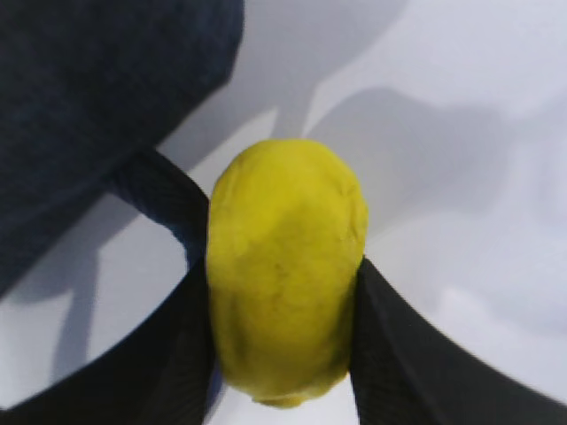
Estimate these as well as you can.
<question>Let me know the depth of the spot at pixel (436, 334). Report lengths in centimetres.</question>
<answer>about 8.2 cm</answer>
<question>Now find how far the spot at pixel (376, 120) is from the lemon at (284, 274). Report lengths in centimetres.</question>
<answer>about 7.8 cm</answer>
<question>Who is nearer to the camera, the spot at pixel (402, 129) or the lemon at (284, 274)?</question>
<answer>the lemon at (284, 274)</answer>
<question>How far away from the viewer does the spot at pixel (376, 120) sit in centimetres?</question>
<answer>about 15.3 cm</answer>
